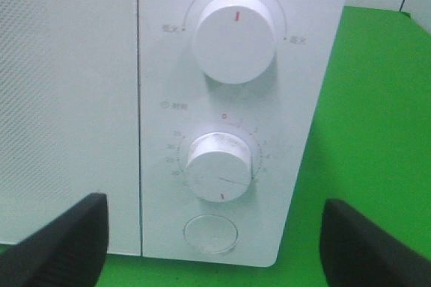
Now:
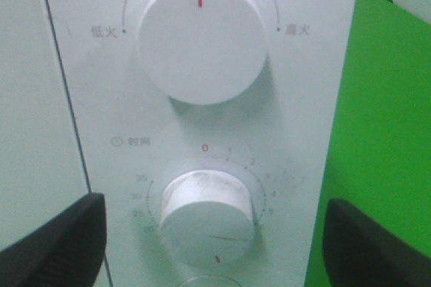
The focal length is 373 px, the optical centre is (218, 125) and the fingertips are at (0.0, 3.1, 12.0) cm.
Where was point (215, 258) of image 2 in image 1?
[221, 196]
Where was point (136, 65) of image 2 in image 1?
[188, 54]
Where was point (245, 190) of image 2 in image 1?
[248, 150]
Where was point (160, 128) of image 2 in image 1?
[196, 98]
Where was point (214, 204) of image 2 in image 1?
[226, 154]
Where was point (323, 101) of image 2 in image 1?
[309, 92]
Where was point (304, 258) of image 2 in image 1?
[285, 211]
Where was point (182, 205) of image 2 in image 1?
[204, 153]
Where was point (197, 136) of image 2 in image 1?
[220, 107]
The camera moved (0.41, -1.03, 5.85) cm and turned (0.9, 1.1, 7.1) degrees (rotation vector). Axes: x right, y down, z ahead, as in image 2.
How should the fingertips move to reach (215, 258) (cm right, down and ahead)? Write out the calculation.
In image 1: (221, 196)
Lens distortion: small
Corrected for the turn = (221, 196) rotated by (-0.9, -1.1, -7.1) degrees = (223, 202)
Parallax in y = 202 - 258 = -56 px
Pixels from centre = 202 - 125 = 77 px
Depth = (focal length * move down - pixels from centre * move ahead) / parallax = (373 * (-1.03) - 77 * 5.85) / (-56) = (-384.19 - 450.45) / (-56) = -834.64 / (-56) = 14.9 cm
Right of the camera = (x - centre x) * depth / focal length = (215 - 218) * 14.9 / 373 = -0.1 cm
Down from the camera = (y - centre y) * depth / focal length = (258 - 125) * 14.9 / 373 = 5.3 cm
From the fingertips = (right, down, depth) - fingertips = (-0.1, 5.3, 14.9) - (0.0, 3.1, 12.0) = (-0.1, 2.2, 2.9) cm
Would closing now pinch that exact spot? no
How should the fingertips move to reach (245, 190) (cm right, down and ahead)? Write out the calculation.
In image 1: (248, 150)
Lens distortion: small
Corrected for the turn = (248, 150) rotated by (-0.9, -1.1, -7.1) degrees = (244, 152)
Parallax in y = 152 - 190 = -38 px
Pixels from centre = 152 - 125 = 27 px
Depth = (focal length * move down - pixels from centre * move ahead) / parallax = (373 * (-1.03) - 27 * 5.85) / (-38) = (-384.19 - 157.95) / (-38) = -542.14 / (-38) = 14.3 cm
Right of the camera = (x - centre x) * depth / focal length = (245 - 218) * 14.3 / 373 = 1.0 cm
Down from the camera = (y - centre y) * depth / focal length = (190 - 125) * 14.3 / 373 = 2.5 cm
From the fingertips = (right, down, depth) - fingertips = (1.0, 2.5, 14.3) - (0.0, 3.1, 12.0) = (1.0, -0.6, 2.3) cm
Would closing now pinch that exact spot? no
